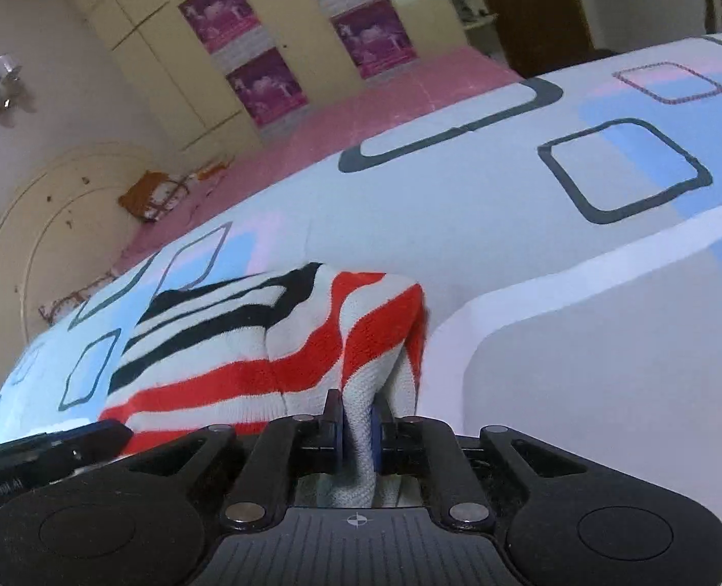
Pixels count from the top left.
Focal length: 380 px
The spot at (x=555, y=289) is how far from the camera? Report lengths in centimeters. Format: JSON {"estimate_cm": 17.8}
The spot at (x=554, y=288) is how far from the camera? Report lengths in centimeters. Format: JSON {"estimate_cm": 17.9}
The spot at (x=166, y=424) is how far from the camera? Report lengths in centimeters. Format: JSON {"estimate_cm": 18.5}
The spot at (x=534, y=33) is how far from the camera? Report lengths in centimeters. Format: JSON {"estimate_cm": 215.5}
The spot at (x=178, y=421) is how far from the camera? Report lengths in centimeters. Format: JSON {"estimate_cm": 18.3}
